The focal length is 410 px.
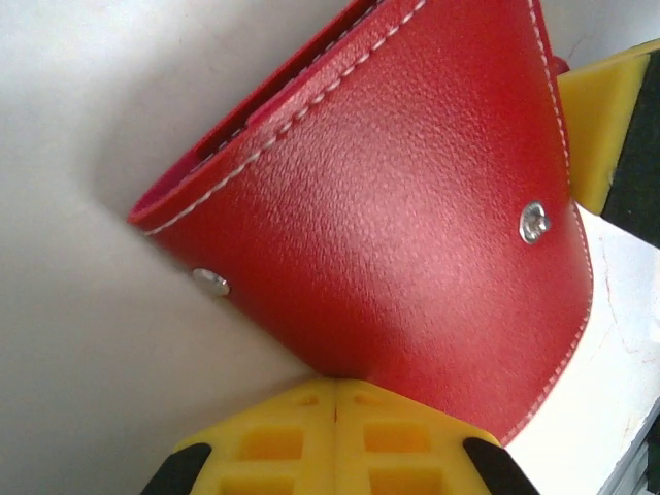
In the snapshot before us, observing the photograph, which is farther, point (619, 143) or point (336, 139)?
point (619, 143)

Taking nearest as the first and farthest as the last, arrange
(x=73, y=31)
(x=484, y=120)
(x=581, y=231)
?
(x=73, y=31)
(x=484, y=120)
(x=581, y=231)

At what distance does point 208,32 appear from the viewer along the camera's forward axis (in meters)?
0.07

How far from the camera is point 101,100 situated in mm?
62

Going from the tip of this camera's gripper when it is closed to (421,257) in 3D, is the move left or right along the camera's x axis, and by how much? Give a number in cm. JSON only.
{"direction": "right", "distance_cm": 1.7}

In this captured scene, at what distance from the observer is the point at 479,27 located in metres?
0.07

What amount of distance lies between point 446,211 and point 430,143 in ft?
0.05

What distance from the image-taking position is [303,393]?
0.08 meters

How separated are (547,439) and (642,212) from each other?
0.400 feet

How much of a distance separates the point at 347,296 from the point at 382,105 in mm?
35

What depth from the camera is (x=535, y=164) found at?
9.2cm

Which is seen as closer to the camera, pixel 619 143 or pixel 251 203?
pixel 251 203

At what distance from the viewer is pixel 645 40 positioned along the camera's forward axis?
17.8cm

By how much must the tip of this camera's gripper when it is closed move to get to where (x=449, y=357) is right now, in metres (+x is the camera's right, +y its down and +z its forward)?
(0.027, -0.009, 0.002)

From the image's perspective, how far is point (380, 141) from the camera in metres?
0.07

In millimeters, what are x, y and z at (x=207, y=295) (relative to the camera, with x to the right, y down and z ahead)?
(-23, 9, 76)

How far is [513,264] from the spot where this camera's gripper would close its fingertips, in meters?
0.05

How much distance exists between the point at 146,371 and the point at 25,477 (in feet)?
0.07

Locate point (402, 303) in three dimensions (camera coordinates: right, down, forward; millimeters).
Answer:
(15, 12, 85)

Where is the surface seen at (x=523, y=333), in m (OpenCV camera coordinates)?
(0.051, 0.023, 0.107)

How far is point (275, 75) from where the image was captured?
6.9 centimetres

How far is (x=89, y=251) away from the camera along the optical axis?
64 millimetres

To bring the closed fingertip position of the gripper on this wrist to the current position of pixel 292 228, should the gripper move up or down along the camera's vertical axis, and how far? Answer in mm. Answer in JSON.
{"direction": "up", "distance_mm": 38}

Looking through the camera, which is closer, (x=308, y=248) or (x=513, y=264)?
(x=308, y=248)

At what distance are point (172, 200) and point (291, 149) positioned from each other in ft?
0.07

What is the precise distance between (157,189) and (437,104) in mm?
52

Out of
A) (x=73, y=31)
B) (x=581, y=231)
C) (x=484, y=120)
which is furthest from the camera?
(x=581, y=231)
